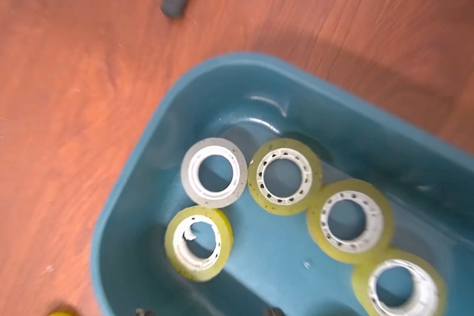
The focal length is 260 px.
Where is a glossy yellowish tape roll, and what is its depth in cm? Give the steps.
Pixel: (366, 247)
Edges: (309, 231), (392, 212)
Apparent size = sqrt((392 - 309)^2 + (231 - 212)^2) = 85 px
Actual size: about 5.0 cm
Distance from the camera = focal length * actual size / apparent size = 260 * 5.0 / 85 = 15.3 cm
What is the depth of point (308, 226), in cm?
18.0
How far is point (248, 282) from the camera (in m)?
0.193
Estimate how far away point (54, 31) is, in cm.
24.2
